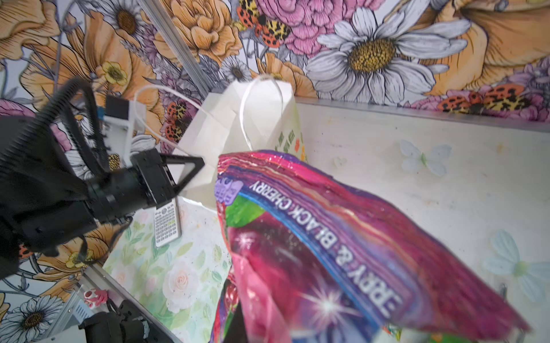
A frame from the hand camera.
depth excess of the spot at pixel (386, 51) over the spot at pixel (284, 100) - 12.5 cm
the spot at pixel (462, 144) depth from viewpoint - 44.8 cm
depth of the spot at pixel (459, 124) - 46.8 cm
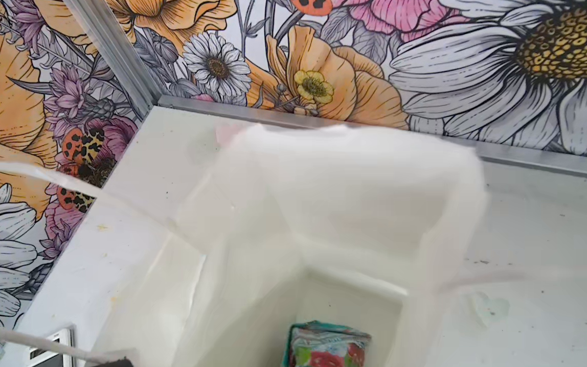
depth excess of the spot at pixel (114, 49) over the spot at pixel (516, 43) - 20.4 cm
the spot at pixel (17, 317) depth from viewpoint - 50.5 cm
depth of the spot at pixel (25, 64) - 47.8 cm
